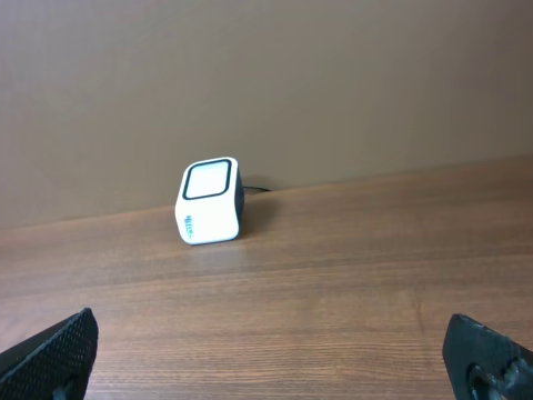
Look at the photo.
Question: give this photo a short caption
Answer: small white device on a wood surface

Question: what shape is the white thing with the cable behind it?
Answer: a box with rounded corners

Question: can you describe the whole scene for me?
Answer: a small white and black device with a pale square panel on top sits on a brown wood-grain surface, near a plain greyish-beige wall. a dark cable runs out behind it, and the rest of the surface is empty. two dark gripper fingers poke in at the bottom corners.

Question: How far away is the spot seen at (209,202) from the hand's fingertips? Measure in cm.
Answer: 42 cm

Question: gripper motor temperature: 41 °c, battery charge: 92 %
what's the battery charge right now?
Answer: 92 %

